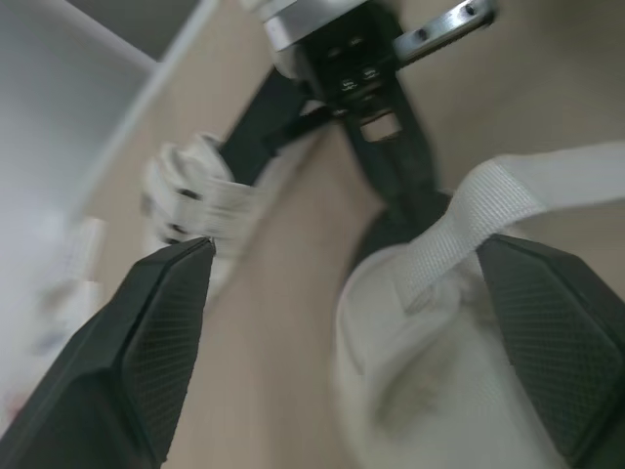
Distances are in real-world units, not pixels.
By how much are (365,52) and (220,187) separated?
146 millimetres

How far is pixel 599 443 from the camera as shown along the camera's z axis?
2.40 inches

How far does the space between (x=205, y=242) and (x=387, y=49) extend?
113 millimetres

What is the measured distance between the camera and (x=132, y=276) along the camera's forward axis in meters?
0.072

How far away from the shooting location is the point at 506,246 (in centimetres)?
8.6

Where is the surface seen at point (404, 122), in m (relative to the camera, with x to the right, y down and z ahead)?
(0.039, -0.046, 0.169)

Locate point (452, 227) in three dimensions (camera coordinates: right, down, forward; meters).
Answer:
(0.038, 0.000, 0.108)

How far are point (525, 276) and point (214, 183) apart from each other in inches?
8.75

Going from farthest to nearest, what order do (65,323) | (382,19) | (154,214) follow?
(65,323)
(154,214)
(382,19)

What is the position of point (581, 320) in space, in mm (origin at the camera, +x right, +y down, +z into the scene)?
(44, 15, 63)

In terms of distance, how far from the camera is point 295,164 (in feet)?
0.946

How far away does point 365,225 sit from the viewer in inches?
8.77

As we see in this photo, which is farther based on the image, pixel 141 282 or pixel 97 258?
pixel 97 258

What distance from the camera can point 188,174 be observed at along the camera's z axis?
27.2cm

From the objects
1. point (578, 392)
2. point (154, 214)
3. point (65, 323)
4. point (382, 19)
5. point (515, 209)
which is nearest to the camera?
point (578, 392)

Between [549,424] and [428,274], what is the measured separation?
0.166ft

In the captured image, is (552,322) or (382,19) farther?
(382,19)

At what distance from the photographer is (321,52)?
160mm

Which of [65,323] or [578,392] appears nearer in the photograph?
[578,392]

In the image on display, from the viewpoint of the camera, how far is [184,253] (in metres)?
0.083

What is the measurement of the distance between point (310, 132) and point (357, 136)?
6.8cm

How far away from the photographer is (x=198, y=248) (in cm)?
9.2

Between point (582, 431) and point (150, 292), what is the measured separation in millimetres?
77
